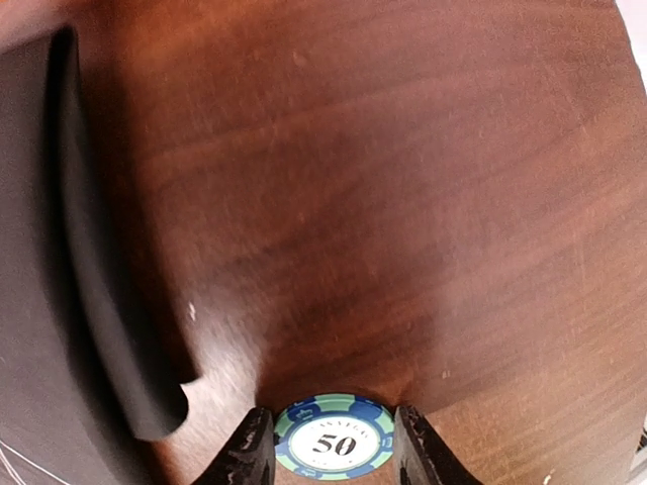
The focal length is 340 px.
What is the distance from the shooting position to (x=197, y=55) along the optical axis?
0.213 ft

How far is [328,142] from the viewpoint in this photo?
0.072 meters

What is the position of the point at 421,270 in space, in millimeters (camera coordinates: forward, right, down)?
(81, 22, 7)

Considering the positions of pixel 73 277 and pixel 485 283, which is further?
pixel 485 283

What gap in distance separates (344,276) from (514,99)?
0.060 m

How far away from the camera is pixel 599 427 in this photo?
0.108 meters

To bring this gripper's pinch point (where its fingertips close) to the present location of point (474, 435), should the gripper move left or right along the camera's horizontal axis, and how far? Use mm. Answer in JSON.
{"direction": "right", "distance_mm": 50}

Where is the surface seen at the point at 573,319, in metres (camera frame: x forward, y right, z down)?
(0.088, 0.078, 0.025)

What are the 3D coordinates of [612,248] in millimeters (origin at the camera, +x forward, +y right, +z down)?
(82, 89, 2)

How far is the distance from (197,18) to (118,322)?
7.1 centimetres

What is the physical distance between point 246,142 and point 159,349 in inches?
2.18

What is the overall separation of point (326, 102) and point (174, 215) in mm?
43

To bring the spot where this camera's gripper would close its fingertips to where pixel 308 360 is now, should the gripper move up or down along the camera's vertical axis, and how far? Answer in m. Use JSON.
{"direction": "up", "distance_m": 0.023}

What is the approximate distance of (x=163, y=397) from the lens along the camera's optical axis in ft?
0.244

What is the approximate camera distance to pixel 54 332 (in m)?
0.059

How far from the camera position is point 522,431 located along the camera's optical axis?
101 millimetres

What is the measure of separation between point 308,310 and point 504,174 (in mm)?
59

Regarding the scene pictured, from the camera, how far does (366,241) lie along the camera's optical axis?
0.078m

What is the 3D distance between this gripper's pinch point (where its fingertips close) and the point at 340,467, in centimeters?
1.8

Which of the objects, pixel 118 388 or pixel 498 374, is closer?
pixel 118 388

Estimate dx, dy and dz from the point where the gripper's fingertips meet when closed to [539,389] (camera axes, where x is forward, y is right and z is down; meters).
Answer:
(0.003, 0.071, -0.003)

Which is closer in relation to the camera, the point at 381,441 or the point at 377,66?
the point at 377,66

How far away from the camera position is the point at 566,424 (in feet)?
0.339

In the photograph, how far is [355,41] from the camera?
6.6 cm

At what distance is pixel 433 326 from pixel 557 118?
0.064 metres
